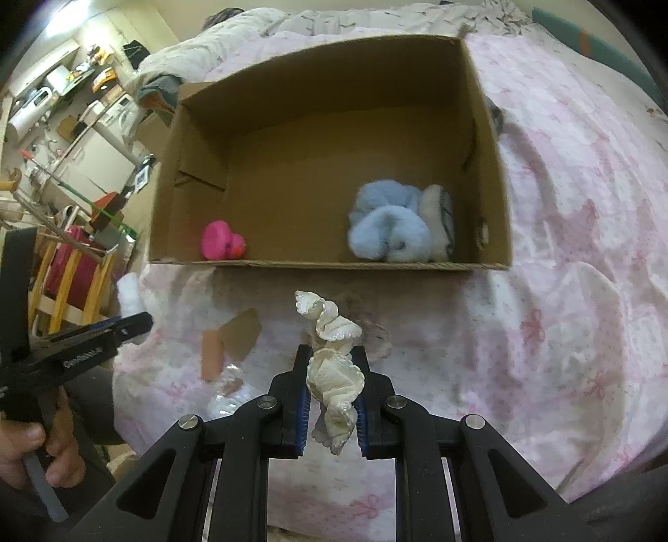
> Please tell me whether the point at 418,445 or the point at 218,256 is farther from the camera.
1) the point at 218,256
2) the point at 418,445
1
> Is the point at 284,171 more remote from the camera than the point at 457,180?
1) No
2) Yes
2
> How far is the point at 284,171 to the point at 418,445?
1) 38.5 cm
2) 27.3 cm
2
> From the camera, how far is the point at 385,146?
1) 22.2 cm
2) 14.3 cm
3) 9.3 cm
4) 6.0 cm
1
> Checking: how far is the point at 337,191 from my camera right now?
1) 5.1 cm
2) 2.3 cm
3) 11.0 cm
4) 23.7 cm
4
